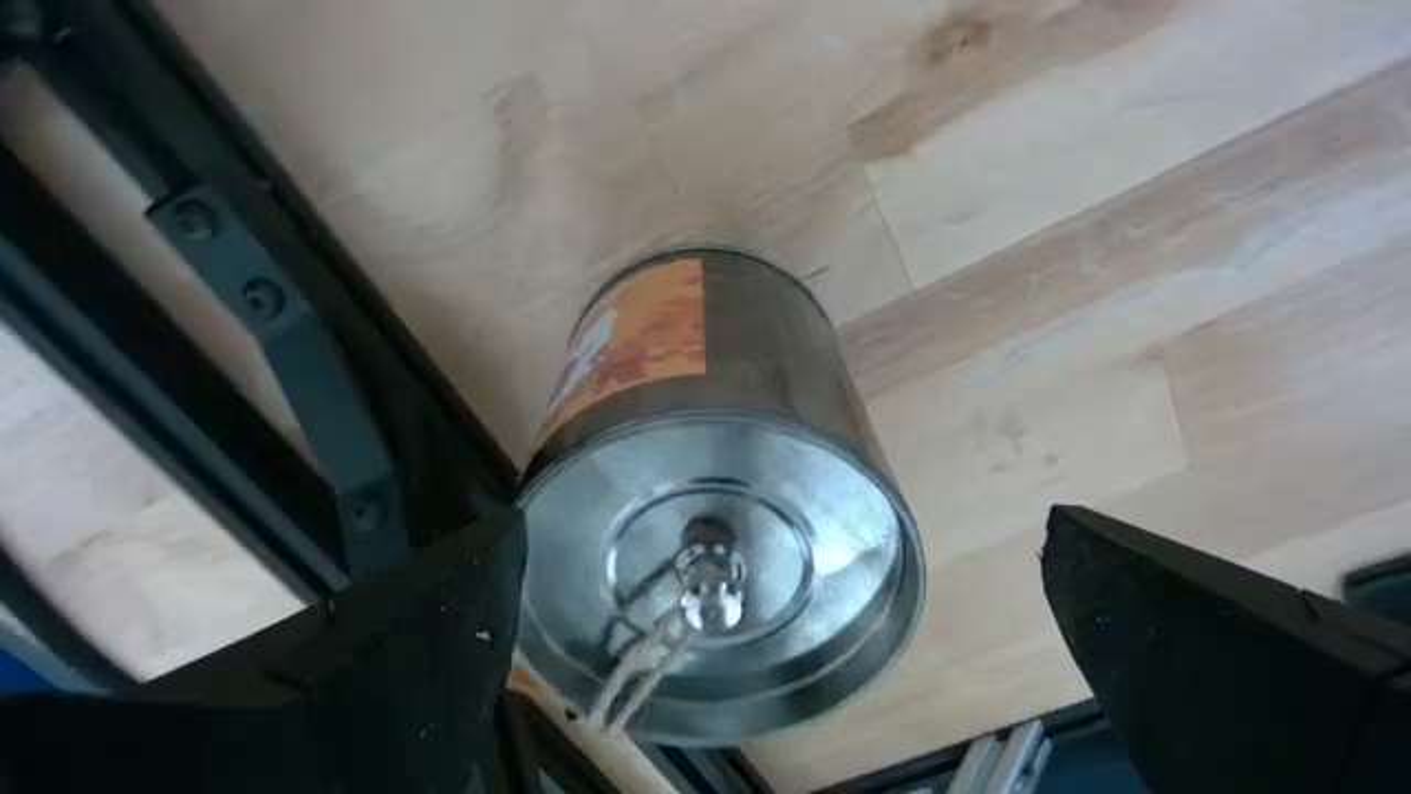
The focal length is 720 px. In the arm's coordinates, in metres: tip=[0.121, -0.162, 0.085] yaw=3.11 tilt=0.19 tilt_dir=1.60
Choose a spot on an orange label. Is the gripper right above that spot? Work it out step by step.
Orange label: pixel (640, 338)
Where the gripper would land: (768, 465)
Gap right in the image ≈ -0.024 m
Gap up in the image ≈ 0.009 m
Image right, in the arm's axes = (cos(yaw), sin(yaw)) = (cos(3.11), sin(3.11)) = (-1.000, 0.032)
Image up, in the arm's axes = (-sin(yaw), cos(yaw)) = (-0.032, -1.000)
Move = gap right * image right + gap up * image up = -0.024 * (-1.000, 0.032) + 0.009 * (-0.032, -1.000) = (0.024, -0.010) m
Target = tip + move = (0.121, -0.162) + (0.024, -0.010) = (0.145, -0.172) m
Distance to move = sqrt(0.024^2 + (-0.010)^2) = 0.026 m
Lined up (within 0.02 m)? 0.026 >= 0.02, so no
